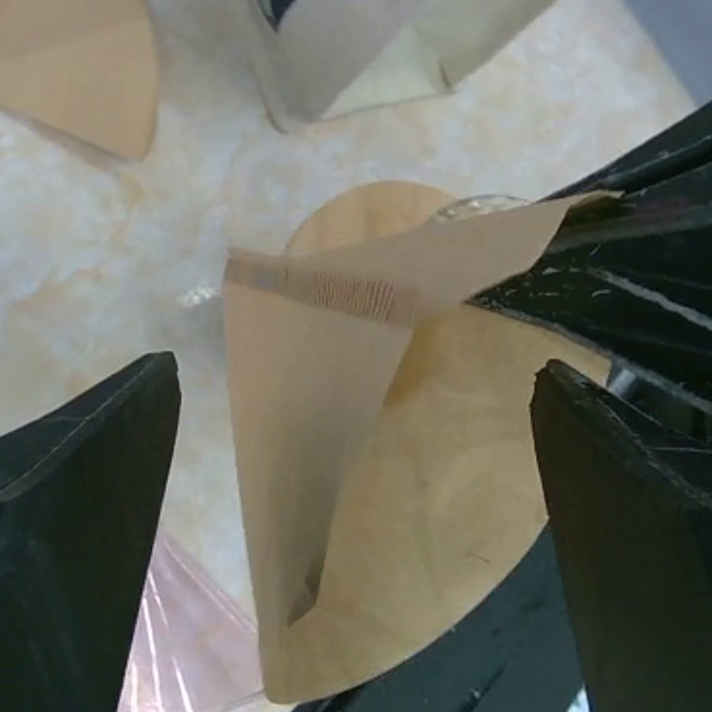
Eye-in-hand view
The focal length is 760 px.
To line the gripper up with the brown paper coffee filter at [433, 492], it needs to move 0.8 inches right.
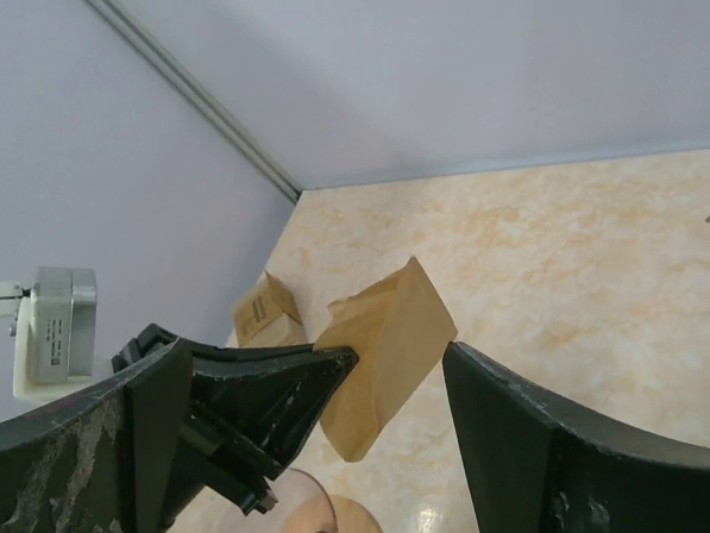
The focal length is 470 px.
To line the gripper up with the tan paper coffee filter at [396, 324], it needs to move 1.6 inches right.
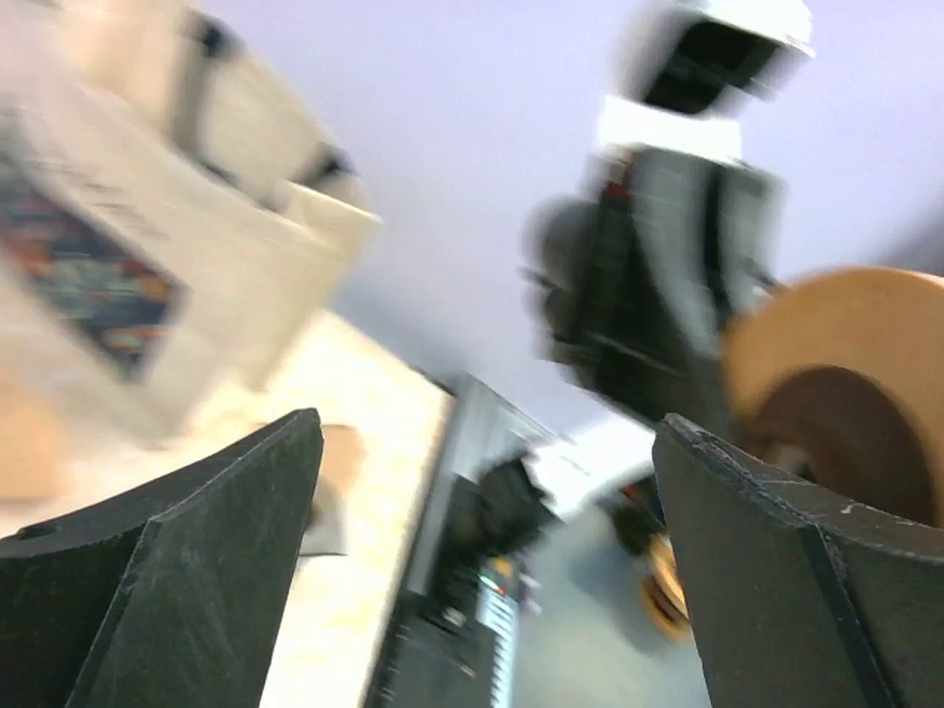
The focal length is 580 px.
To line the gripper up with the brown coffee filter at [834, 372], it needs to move 3.6 inches right.
